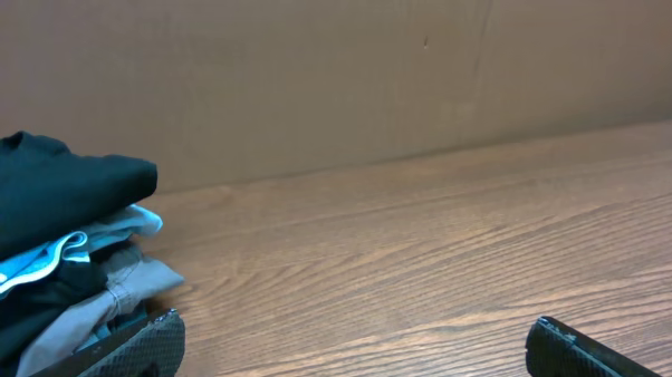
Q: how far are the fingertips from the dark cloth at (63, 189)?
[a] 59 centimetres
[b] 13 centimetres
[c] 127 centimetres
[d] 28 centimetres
[d]
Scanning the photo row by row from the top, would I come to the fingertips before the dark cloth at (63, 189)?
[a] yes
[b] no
[b]
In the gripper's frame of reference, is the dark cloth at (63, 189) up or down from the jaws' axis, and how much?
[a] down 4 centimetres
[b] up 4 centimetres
[a]
